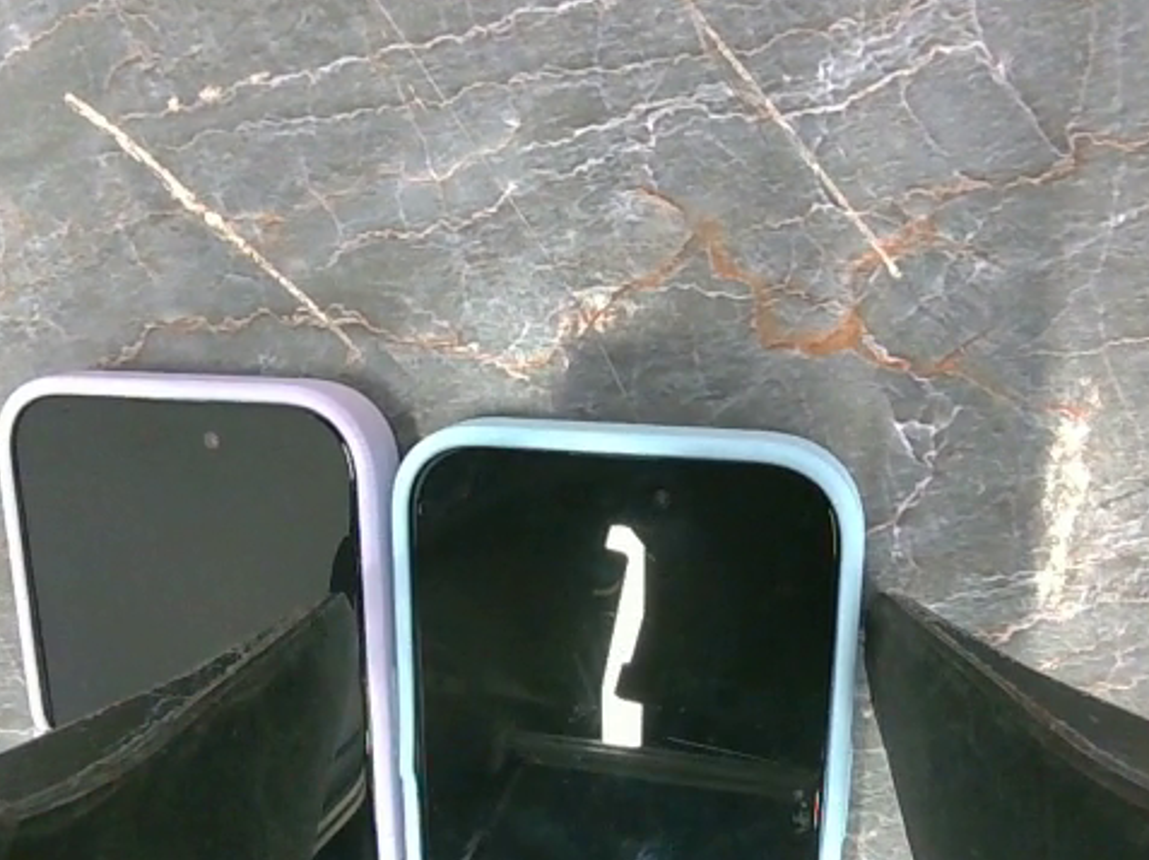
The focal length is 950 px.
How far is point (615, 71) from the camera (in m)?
0.142
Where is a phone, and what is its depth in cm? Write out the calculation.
Pixel: (629, 603)
Edge pixels: (400, 740), (848, 742)
Size in pixels = √((848 − 400)² + (742 − 740)²) = 448 px
Actual size ≈ 7.6 cm
Distance from the camera = focal length × actual size / size in pixels = 950 × 7.6 / 448 = 16.1 cm
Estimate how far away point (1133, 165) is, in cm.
13.0
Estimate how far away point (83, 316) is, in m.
0.171
